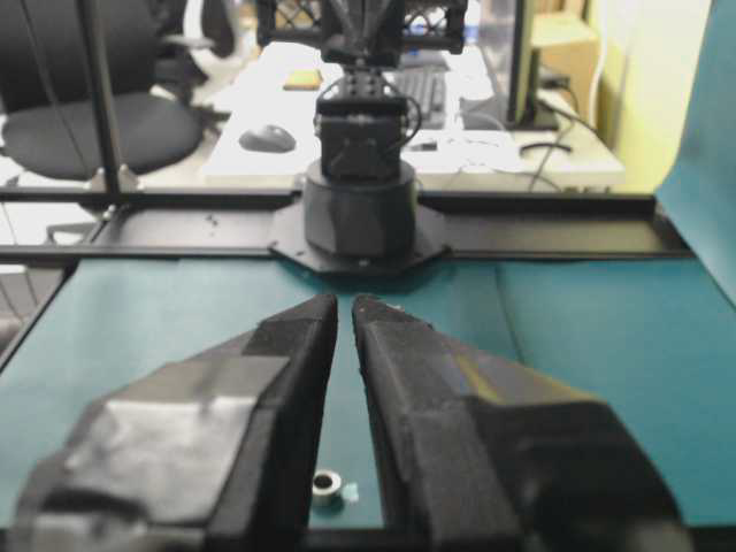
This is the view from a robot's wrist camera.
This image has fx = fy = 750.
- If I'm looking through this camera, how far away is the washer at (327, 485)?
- It's 504 mm away.
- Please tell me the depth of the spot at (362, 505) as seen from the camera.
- Somewhere near 490 mm.
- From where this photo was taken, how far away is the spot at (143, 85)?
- About 1919 mm from the camera.
